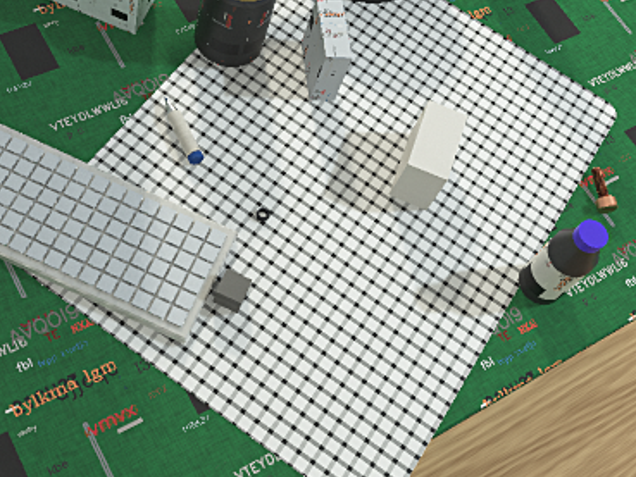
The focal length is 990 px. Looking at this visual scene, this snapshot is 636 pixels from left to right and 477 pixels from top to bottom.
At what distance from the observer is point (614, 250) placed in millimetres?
1134

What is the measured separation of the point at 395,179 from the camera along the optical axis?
1.092 metres

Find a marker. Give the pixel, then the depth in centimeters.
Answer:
(183,133), 105.7 centimeters

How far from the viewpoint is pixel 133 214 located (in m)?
1.006

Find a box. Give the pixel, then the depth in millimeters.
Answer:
(326, 49), 1059 millimeters

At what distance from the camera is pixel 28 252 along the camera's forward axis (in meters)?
0.962

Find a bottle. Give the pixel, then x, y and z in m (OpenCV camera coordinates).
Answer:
(562,262), at (0.242, 0.023, 1.004)

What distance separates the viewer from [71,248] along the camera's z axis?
977 mm

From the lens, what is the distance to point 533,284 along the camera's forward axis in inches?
41.77

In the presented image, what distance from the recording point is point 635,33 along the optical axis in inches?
50.57
